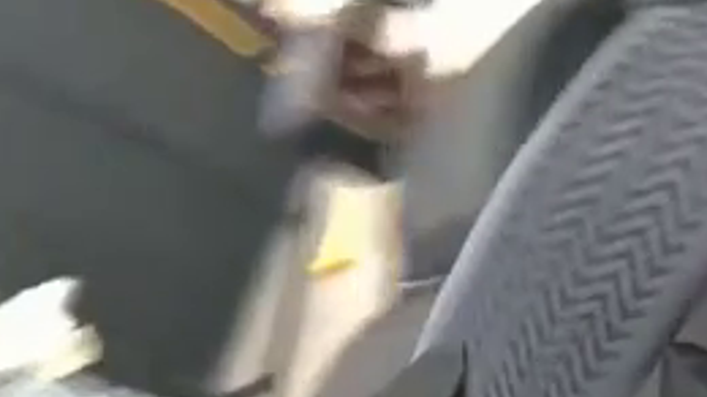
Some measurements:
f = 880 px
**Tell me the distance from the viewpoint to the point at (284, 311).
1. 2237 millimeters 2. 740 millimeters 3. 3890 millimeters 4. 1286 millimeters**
1.

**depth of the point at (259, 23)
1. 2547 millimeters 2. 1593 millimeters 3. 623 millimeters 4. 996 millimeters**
1.

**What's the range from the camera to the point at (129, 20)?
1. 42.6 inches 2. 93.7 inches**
2.

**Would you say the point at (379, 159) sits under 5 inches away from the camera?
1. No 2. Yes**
1.

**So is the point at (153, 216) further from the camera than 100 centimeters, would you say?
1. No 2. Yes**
2.

